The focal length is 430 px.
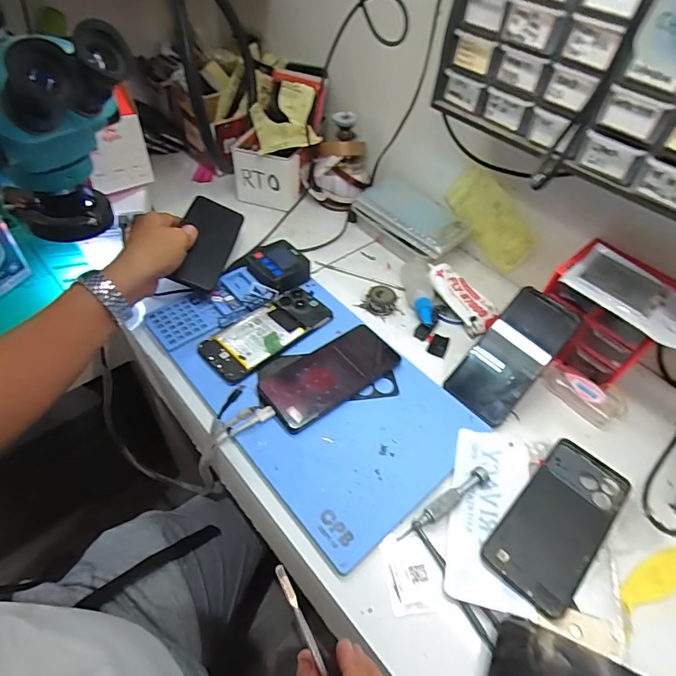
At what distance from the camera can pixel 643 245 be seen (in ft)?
1.802

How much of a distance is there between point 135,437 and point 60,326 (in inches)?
26.68

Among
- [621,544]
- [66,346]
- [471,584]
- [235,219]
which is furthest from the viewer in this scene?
[235,219]

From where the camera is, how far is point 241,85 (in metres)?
0.822

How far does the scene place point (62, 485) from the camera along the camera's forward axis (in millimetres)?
1268

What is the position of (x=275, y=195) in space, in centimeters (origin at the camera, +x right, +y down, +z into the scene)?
(-10.5, -23.9, 73.0)

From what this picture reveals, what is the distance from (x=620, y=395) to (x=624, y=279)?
0.138m

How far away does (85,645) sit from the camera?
1.099 ft

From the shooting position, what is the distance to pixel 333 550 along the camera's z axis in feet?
1.271

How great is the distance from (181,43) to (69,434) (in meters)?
1.133

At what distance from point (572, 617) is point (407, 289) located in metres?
0.412

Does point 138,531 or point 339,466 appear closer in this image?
point 339,466

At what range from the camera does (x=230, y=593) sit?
0.555 m

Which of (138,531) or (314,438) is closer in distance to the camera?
(314,438)

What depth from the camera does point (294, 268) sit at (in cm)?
59.8

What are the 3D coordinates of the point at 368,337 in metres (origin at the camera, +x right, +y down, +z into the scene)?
(0.038, -0.001, 0.538)

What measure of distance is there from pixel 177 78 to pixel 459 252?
0.606 metres

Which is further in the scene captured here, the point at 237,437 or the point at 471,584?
the point at 237,437

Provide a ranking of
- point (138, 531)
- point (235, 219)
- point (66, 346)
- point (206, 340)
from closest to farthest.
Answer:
point (66, 346) → point (206, 340) → point (138, 531) → point (235, 219)

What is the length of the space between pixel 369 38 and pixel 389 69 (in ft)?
0.356

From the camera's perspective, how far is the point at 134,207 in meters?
0.685

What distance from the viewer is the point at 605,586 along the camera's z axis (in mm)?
377

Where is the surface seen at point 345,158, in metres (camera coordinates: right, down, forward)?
(0.013, -0.296, 0.716)
